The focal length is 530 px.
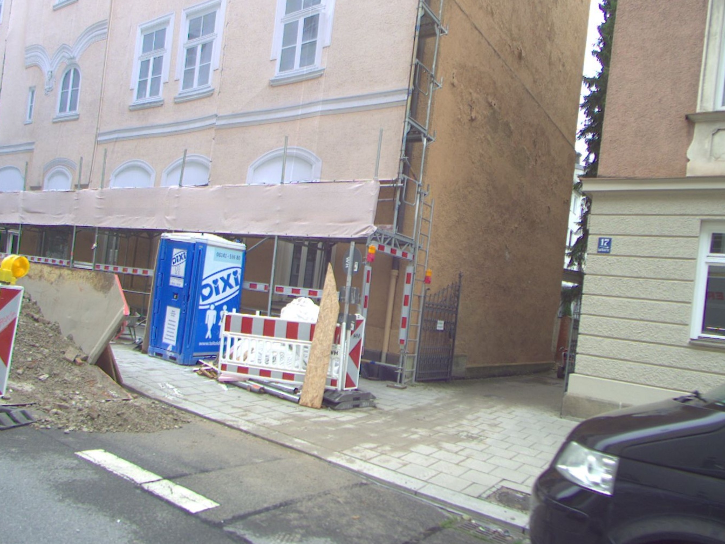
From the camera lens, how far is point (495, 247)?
13817 millimetres

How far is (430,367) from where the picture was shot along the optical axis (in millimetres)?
11224

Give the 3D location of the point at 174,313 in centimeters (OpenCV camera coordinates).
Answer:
(-342, 74, 971)

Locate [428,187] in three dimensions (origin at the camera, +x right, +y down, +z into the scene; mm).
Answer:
(1332, -1626, 10802)

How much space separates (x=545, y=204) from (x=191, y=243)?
1127 cm

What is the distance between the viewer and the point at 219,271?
31.9ft

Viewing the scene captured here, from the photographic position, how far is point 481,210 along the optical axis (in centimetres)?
1303

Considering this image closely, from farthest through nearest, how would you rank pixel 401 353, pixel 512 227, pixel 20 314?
pixel 512 227 > pixel 401 353 > pixel 20 314

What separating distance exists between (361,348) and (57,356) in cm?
410

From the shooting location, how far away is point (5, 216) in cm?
1660

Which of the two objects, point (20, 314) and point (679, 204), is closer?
point (20, 314)

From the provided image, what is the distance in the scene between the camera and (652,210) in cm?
838

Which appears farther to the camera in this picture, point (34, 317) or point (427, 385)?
point (427, 385)

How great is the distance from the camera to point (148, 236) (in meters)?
15.9

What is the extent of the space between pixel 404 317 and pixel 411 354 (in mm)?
1099

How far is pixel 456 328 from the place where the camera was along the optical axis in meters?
11.7

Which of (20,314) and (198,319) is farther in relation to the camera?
(198,319)

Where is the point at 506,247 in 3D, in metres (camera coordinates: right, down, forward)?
(3.89, -0.63, 14.42)

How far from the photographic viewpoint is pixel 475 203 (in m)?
12.6

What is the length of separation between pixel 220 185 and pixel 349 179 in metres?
2.83

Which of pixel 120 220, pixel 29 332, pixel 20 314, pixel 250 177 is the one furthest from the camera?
pixel 120 220

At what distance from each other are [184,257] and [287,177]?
8.72 ft

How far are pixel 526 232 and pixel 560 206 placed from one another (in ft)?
10.8
